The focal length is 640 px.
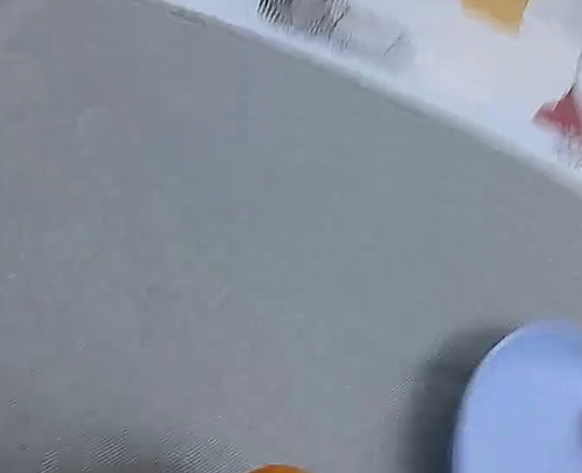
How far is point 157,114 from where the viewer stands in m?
0.324

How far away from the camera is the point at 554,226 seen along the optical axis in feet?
1.392

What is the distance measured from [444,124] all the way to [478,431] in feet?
0.780

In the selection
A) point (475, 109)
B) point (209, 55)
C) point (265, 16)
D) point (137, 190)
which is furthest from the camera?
point (475, 109)

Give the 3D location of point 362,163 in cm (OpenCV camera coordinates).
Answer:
(4.1, -4.3, 37.1)

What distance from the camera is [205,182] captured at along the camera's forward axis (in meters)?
0.308

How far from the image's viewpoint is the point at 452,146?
0.427m

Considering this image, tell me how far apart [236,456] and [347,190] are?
0.561 feet

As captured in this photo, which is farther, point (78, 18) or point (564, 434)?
point (78, 18)

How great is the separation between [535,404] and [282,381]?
0.141 meters

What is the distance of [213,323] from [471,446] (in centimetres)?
12.6

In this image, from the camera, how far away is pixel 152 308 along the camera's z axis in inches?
9.96

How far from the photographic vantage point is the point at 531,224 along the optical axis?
41.2 cm

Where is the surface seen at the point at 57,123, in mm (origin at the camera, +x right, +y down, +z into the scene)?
(-112, -58, 294)

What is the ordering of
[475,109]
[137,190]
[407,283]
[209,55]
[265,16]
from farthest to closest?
1. [475,109]
2. [265,16]
3. [209,55]
4. [407,283]
5. [137,190]

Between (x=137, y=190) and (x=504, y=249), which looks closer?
(x=137, y=190)

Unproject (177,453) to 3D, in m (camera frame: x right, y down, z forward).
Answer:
(-0.041, 0.077, 0.218)

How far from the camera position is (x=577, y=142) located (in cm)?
50.9

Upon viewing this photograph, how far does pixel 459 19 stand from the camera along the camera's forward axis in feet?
1.616

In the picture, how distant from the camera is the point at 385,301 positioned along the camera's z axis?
0.311m

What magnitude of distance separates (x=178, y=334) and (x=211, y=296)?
25 millimetres

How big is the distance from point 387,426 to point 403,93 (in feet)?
0.842

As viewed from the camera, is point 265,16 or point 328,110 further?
point 265,16
